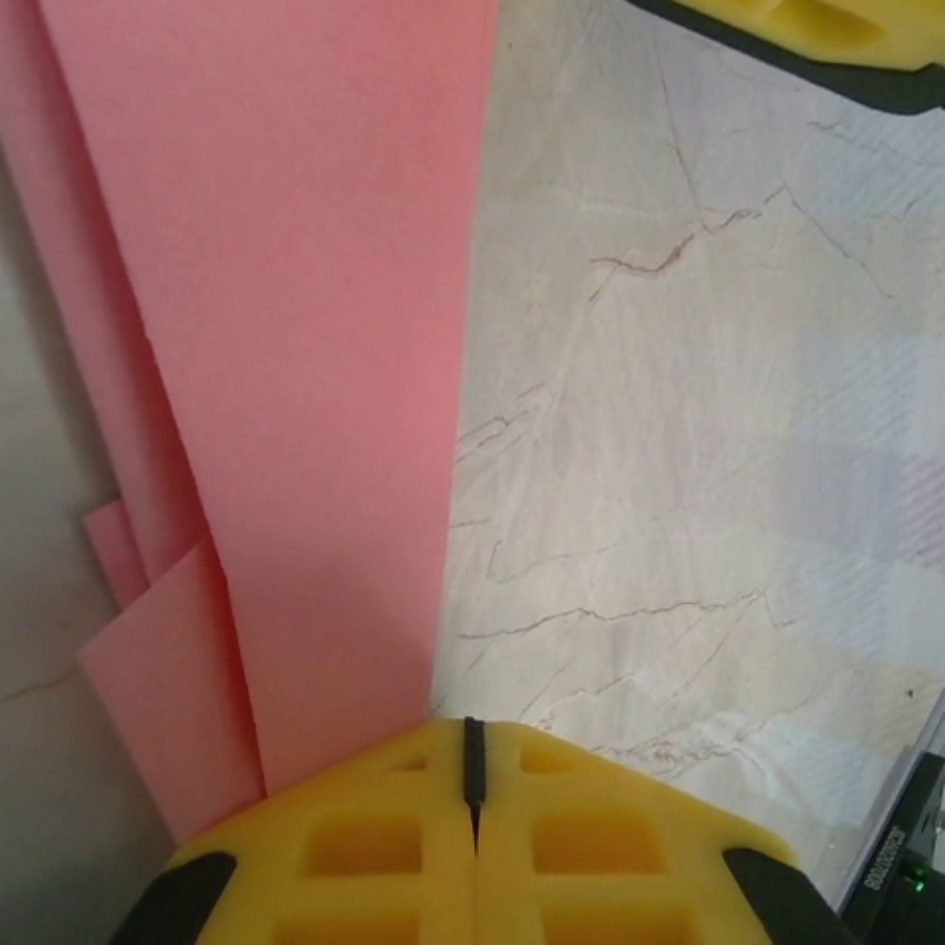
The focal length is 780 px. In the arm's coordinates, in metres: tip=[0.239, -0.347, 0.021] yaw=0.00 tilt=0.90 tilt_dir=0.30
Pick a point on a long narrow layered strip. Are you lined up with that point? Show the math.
Long narrow layered strip: pixel (304, 355)
Where the gripper would land if lowered vertically: (442, 751)
Error right in the picture ~ -0.021 m
Error up in the picture ~ 0.050 m
Picture right, in the arm's axes = (cos(yaw), sin(yaw)) = (cos(0.00), sin(0.00)) = (1.000, 0.000)
Picture up, in the arm's axes = (-sin(yaw), cos(yaw)) = (0.000, 1.000)
Move = error right * picture right + error up * picture up = -0.021 * (1.000, 0.000) + 0.050 * (0.000, 1.000) = (-0.021, 0.050) m
Target = tip + move = (0.239, -0.347) + (-0.021, 0.050) = (0.218, -0.297) m
Distance to move = sqrt((-0.021)**2 + 0.050**2) = 0.054 m
Lined up (within 0.02 m)? 0.054 >= 0.02, so no
